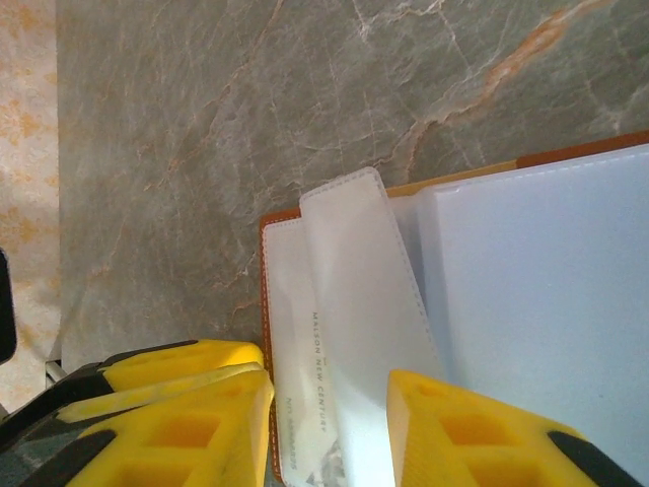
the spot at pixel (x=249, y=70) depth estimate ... 175 mm
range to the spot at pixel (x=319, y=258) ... 113 mm
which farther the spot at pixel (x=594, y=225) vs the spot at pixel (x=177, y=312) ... The spot at pixel (x=177, y=312)
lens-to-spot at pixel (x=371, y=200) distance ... 104 mm
